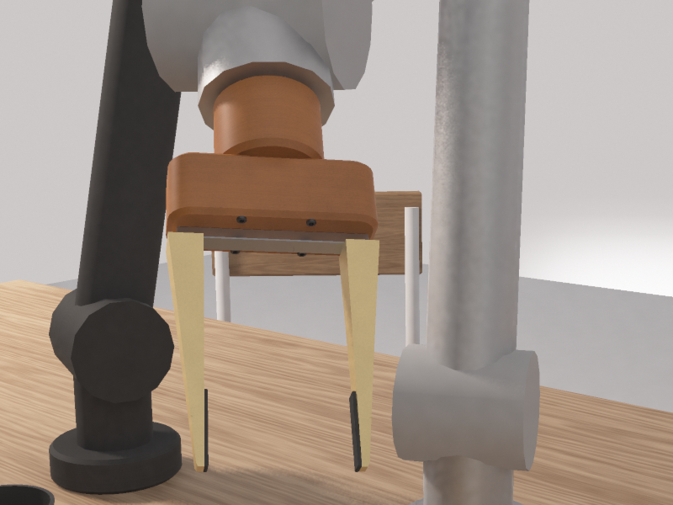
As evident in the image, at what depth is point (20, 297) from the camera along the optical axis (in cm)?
204.0

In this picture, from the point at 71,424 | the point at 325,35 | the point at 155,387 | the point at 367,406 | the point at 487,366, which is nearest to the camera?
the point at 367,406

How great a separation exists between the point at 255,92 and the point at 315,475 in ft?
2.084

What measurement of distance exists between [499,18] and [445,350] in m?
0.263

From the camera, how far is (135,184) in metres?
1.081

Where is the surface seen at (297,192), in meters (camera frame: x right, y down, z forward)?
(-0.019, -0.029, 0.556)

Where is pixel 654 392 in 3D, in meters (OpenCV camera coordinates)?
(1.056, 0.466, 3.772)

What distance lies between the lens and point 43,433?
1281 millimetres

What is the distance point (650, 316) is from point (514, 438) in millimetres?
4205

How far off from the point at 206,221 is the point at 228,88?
0.078 m

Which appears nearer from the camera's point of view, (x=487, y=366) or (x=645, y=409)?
(x=487, y=366)

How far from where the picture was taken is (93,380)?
1074 millimetres

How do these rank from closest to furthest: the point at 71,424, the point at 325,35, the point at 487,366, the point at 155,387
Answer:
the point at 325,35
the point at 487,366
the point at 155,387
the point at 71,424

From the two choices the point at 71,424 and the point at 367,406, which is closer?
the point at 367,406

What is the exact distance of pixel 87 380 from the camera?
107.2cm

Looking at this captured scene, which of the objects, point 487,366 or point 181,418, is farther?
point 181,418

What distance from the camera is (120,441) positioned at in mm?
1111

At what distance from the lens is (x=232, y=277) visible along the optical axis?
5957 mm

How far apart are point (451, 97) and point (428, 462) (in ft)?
0.954

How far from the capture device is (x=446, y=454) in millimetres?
887

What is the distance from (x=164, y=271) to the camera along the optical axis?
6167 mm

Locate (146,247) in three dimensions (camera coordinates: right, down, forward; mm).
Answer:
(-183, -5, 1097)

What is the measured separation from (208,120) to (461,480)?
0.407m
